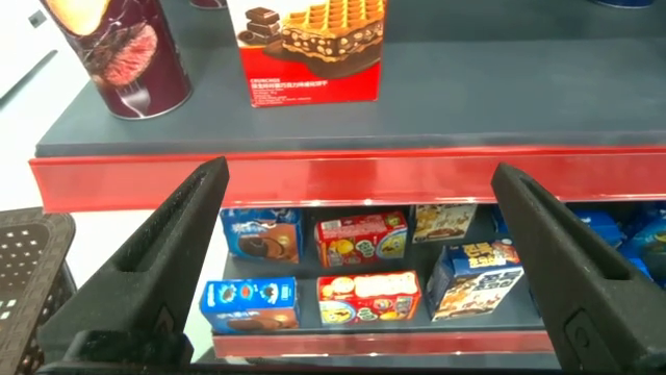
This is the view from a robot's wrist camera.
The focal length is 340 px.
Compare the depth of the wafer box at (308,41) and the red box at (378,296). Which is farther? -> red box
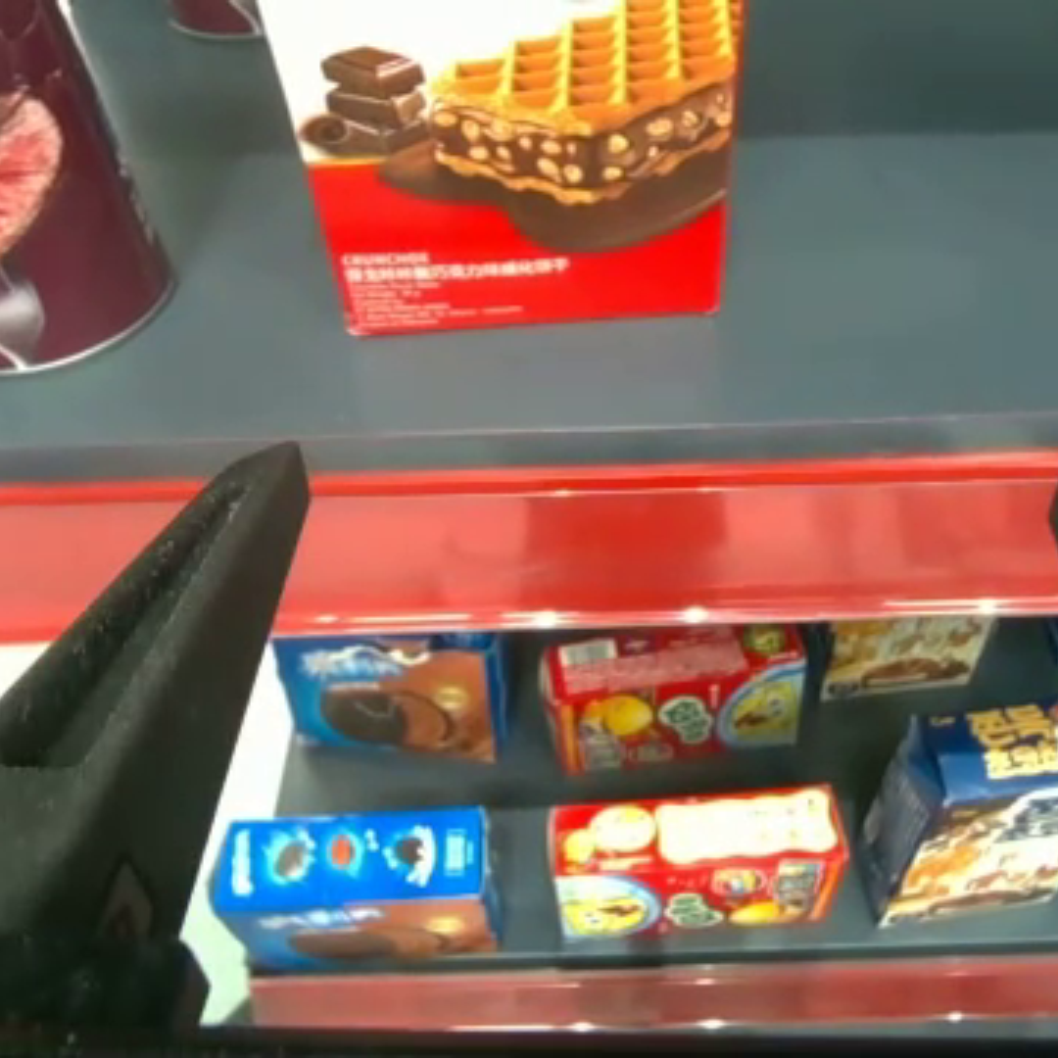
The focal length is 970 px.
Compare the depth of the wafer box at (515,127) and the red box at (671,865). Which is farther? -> red box
